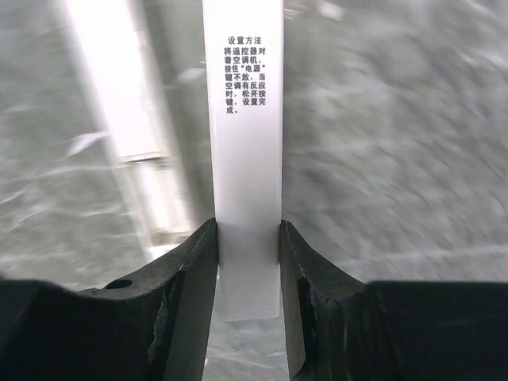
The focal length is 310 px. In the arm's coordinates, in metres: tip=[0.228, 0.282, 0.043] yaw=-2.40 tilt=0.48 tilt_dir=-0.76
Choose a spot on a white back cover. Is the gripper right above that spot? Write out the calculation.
White back cover: pixel (244, 119)
Going straight down, the gripper lands at: (248, 227)
Offset right in the image ≈ 0.001 m
Offset up in the image ≈ 0.052 m
Image right, in the arm's axes = (cos(yaw), sin(yaw)) = (cos(-2.40), sin(-2.40)) = (-0.737, -0.675)
Image up, in the arm's axes = (-sin(yaw), cos(yaw)) = (0.675, -0.737)
Move = offset right × image right + offset up × image up = 0.001 × (-0.737, -0.675) + 0.052 × (0.675, -0.737) = (0.034, -0.039) m
New position = tip + move = (0.228, 0.282) + (0.034, -0.039) = (0.262, 0.243) m
Length of the move = √(0.034² + (-0.039)²) = 0.052 m
Lined up (within 0.02 m)? 0.052 ≥ 0.02, so no
